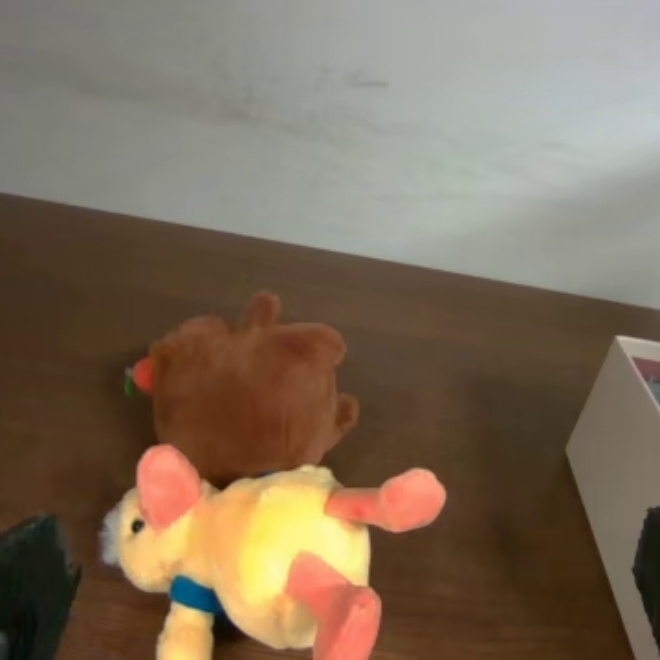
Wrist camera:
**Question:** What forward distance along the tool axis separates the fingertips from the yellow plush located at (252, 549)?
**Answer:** 9.1cm along the approach axis.

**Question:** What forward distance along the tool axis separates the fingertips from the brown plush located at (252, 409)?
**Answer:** 17.2cm along the approach axis.

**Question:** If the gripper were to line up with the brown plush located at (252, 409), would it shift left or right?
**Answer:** The answer is left.

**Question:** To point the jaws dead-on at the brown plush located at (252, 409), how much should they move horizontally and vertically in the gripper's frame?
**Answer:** The gripper should go 5.2cm to the left and 8.9cm down.

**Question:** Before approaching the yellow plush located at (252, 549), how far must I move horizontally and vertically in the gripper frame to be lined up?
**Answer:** Move 3.9cm to the left and 9.7cm down.

